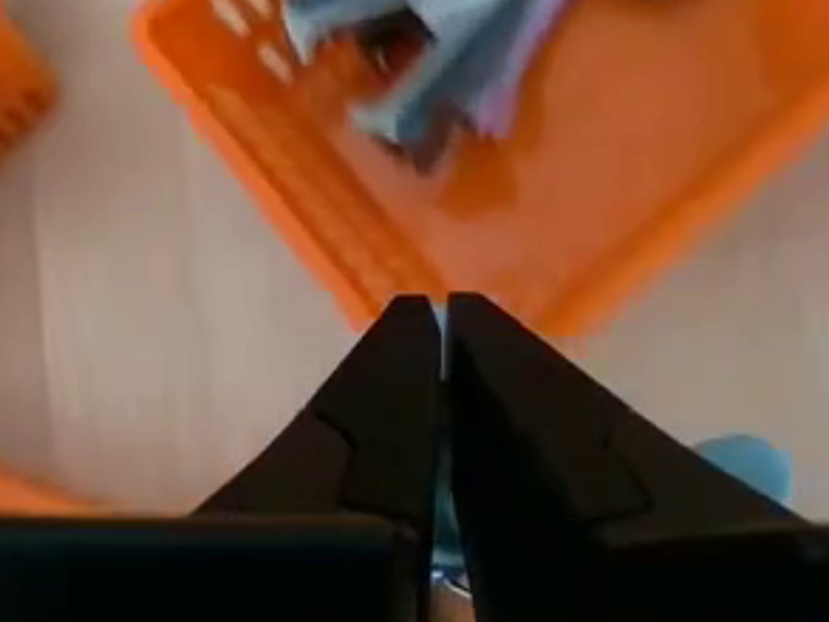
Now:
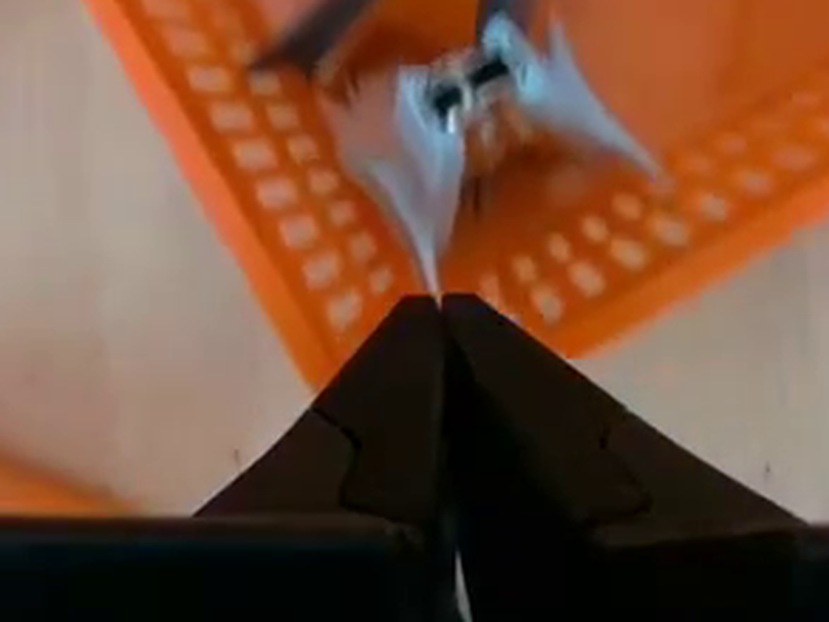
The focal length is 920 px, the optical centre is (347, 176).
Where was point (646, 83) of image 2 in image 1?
[629, 148]
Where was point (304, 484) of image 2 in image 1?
on the gripper
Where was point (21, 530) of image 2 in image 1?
on the gripper
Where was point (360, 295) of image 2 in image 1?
hidden
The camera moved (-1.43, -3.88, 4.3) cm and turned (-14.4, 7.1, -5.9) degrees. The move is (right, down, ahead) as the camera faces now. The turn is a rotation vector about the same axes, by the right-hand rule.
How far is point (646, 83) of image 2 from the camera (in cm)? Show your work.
Same point in image 1: (629, 148)
Lens distortion: small
Corrected for the turn = (629, 148) rotated by (14.4, -7.1, 5.9) degrees = (529, -62)
Disparity in y = -62 − 83 = -145 px
Pixels from centre = -62 − 176 = -238 px
Depth = (focal length × move down − pixels from centre × move ahead) ÷ disparity = (920 × (-3.88) − (-238) × 4.3) ÷ (-145) = (-3569.6 − (-1023.4)) ÷ (-145) = -2546.2 ÷ (-145) = 17.6 cm
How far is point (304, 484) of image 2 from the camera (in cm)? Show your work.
Same point in image 1: it moves with the camera, so can't triangulate
Estimated depth ≈ 6.2 cm
